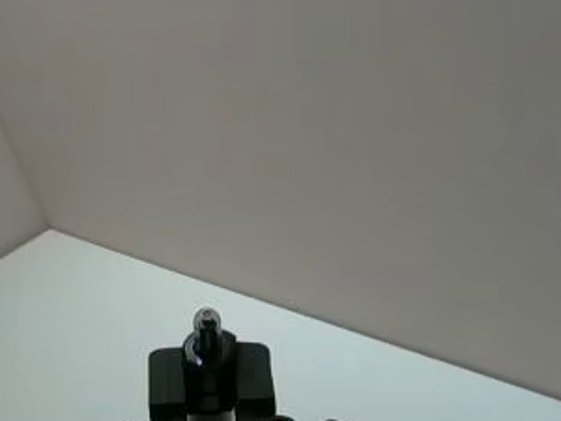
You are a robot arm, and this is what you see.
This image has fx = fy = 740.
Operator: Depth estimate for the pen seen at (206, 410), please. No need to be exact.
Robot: 0.15m
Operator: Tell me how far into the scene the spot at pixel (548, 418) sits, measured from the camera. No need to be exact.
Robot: 0.50m
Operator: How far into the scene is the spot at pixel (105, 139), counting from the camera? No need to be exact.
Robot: 0.75m
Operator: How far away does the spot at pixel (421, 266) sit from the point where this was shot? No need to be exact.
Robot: 0.53m
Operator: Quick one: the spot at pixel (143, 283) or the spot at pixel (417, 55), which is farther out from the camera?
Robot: The spot at pixel (143, 283)
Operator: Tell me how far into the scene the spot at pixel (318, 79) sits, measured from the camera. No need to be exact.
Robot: 0.50m
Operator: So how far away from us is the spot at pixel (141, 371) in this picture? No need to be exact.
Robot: 0.66m
